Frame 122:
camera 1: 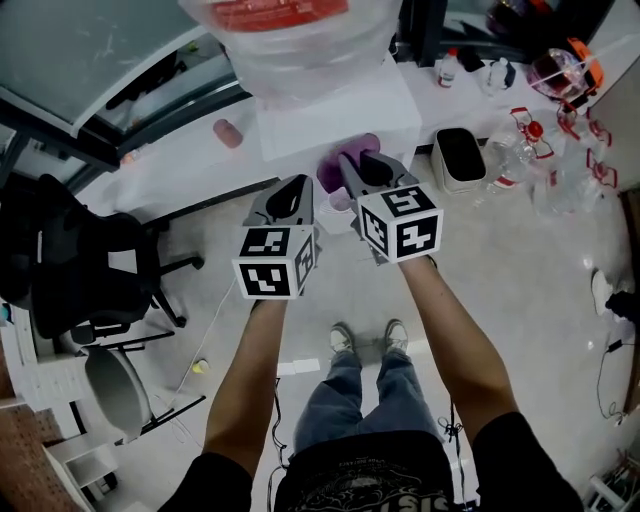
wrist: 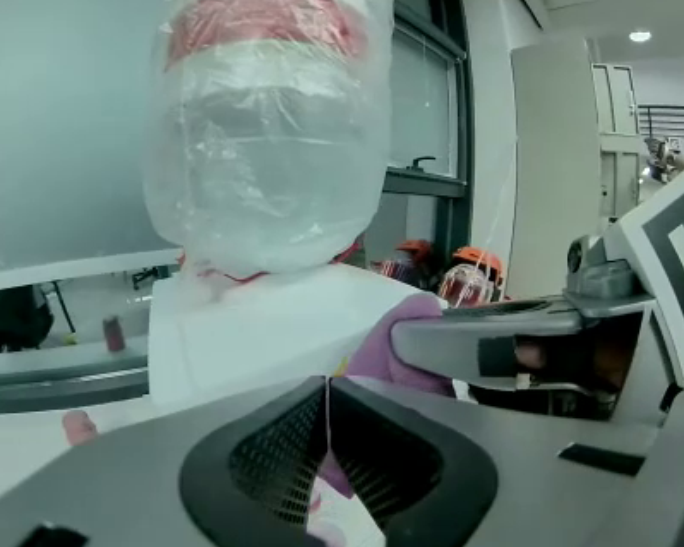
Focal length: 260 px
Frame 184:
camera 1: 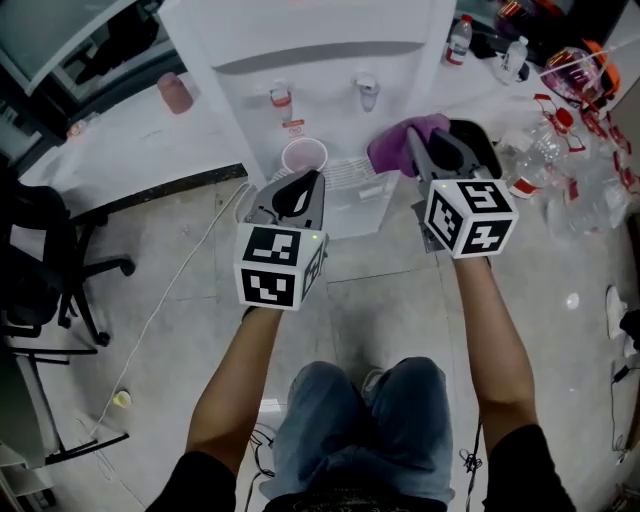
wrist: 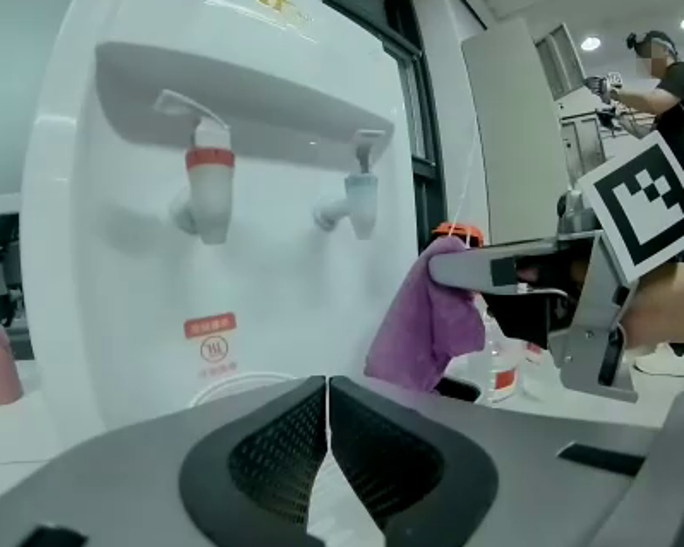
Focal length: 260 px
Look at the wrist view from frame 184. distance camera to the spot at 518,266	15.5 centimeters
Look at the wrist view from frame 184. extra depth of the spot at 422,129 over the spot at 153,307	129.0 centimeters
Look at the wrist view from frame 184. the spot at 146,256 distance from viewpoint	12.8 centimeters
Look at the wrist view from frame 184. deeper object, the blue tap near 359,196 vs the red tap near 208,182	The blue tap
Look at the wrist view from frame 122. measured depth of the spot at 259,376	15.4 centimeters
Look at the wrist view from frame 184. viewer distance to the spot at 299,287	20.1 centimeters
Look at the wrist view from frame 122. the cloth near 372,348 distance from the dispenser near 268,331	8.0 centimeters
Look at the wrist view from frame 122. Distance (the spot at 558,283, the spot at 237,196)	149.7 centimeters
